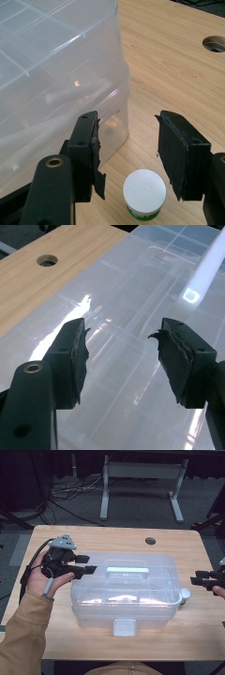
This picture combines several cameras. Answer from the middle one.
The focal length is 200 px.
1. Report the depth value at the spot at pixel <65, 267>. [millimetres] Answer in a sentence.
Looking through the camera, the spot at pixel <65, 267> is about 476 millimetres away.
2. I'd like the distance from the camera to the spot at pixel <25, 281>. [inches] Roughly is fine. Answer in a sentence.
From where the picture was taken, the spot at pixel <25, 281> is about 17 inches away.
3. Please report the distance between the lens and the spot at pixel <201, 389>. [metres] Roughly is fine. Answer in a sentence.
The spot at pixel <201, 389> appears at a camera distance of 0.09 metres.
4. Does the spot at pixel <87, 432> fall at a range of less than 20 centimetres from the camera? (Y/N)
N
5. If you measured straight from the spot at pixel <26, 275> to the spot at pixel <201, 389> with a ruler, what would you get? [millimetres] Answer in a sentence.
The distance separating the spot at pixel <26, 275> and the spot at pixel <201, 389> is roughly 454 millimetres.
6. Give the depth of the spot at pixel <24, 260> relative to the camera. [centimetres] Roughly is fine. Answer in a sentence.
The camera sees the spot at pixel <24, 260> at a depth of 48 centimetres.
